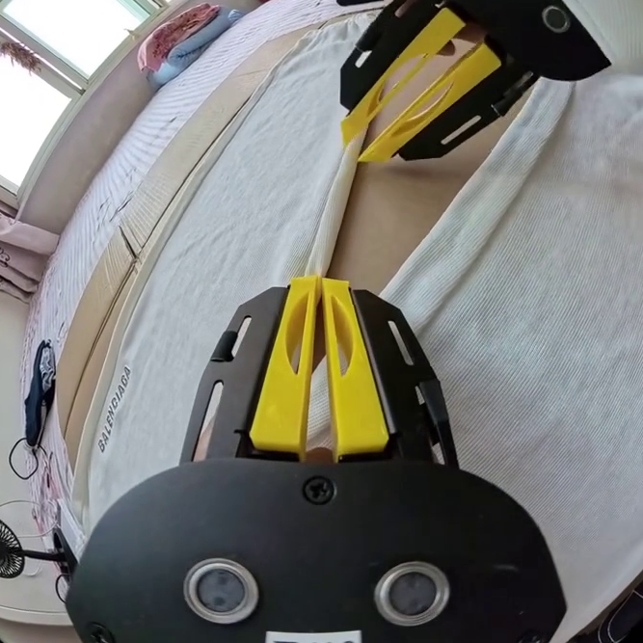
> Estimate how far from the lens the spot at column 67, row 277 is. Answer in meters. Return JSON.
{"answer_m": 1.00}
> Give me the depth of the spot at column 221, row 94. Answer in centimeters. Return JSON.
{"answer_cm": 56}
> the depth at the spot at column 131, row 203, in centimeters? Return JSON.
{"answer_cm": 62}
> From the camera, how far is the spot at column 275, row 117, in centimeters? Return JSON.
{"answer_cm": 38}
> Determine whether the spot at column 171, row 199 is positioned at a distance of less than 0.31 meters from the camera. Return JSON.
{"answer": false}
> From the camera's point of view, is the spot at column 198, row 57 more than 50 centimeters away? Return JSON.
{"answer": true}
